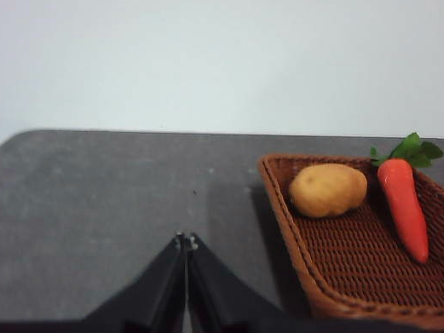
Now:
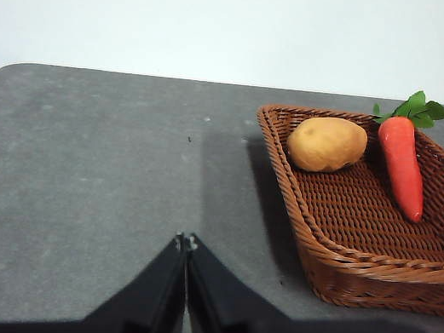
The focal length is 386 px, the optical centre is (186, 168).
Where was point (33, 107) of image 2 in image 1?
[44, 172]
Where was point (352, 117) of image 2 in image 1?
[350, 162]
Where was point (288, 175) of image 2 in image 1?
[290, 225]
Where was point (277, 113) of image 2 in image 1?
[277, 162]
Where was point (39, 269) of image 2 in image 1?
out of view
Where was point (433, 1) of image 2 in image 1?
[418, 43]
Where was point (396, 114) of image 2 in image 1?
[393, 156]
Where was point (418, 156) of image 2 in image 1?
[418, 196]
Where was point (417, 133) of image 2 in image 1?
[415, 173]
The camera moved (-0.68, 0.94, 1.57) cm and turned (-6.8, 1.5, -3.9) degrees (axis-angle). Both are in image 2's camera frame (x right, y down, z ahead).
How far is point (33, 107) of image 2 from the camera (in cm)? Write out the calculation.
Match in image 1: (44, 172)
Lens distortion: small
Corrected for the turn = (44, 172) rotated by (6.8, -1.5, 3.9) degrees = (33, 116)
Disparity in y = 116 - 107 = 9 px, too small to triangulate
Depth ≈ 54.9 cm
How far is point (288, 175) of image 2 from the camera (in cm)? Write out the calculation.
Match in image 1: (290, 225)
Lens distortion: small
Corrected for the turn = (290, 225) rotated by (6.8, -1.5, 3.9) degrees = (276, 185)
Disparity in x = 276 - 288 = -12 px
Pixels from centre = 276 - 186 = 90 px
Depth = (focal length · move right - pixels from centre · move ahead) / disparity = (386 · (-0.68) - 90 · 1.57) / (-12) = (-262.48 - 141.3) / (-12) = -403.78 / (-12) = 33.6 cm
